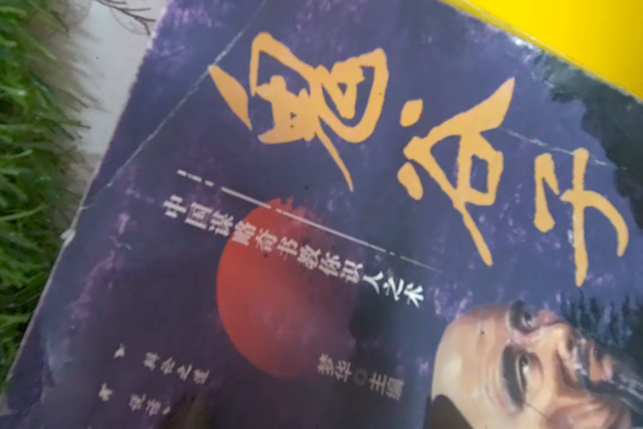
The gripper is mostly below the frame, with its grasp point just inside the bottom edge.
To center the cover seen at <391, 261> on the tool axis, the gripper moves 0.019 m right and 0.023 m up.
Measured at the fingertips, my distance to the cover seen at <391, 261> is 0.037 m.
